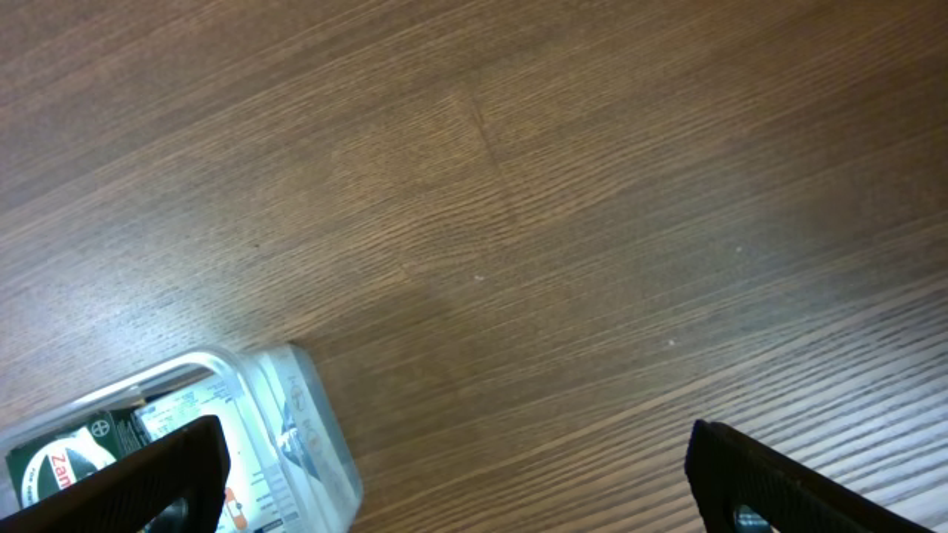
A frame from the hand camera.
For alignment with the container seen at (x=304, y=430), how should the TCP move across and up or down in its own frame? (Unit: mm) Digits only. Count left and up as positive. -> (+92, -122)
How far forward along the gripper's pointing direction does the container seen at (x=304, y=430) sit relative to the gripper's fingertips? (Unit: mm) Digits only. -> 130
